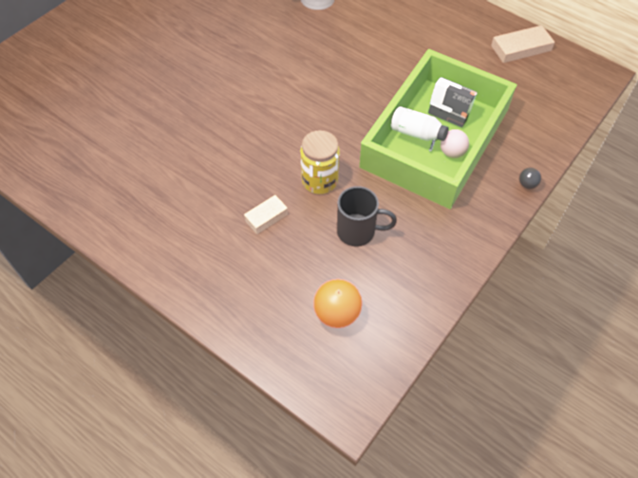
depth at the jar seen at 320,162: 1.2 meters.
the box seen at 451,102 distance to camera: 1.3 meters.
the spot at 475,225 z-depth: 1.2 meters.
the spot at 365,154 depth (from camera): 1.3 meters.
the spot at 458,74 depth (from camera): 1.4 meters.
